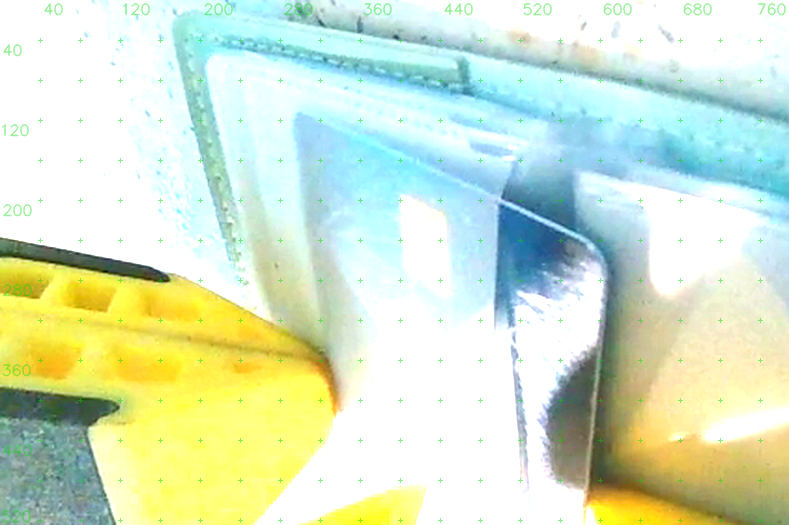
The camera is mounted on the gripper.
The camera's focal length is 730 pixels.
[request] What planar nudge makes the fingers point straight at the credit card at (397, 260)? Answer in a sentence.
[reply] The sideways and vertical offset from the gripper's axis to the credit card at (397, 260) is 0.014 m to the left and 0.028 m up.
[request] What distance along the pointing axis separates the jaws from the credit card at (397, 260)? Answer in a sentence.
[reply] Depth-wise, along the approach, the credit card at (397, 260) lies in front of the fingers by 0.017 m.
